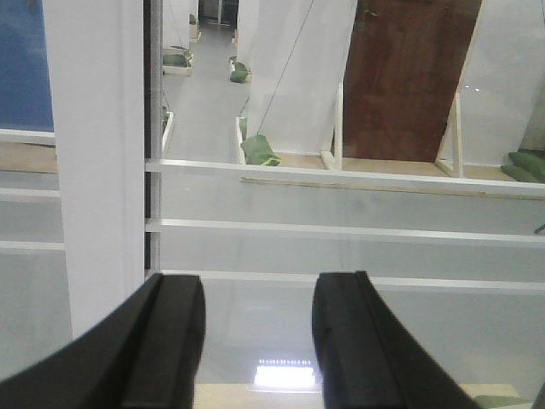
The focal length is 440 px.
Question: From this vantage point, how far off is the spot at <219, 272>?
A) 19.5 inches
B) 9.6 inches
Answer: A

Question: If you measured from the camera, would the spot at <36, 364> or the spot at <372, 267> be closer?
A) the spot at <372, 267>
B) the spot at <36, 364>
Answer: B

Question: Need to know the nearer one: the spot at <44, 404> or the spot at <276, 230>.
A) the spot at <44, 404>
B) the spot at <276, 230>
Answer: A

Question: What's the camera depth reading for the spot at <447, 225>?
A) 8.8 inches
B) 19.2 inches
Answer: B

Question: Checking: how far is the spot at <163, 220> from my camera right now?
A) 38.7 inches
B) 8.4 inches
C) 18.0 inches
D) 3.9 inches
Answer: C

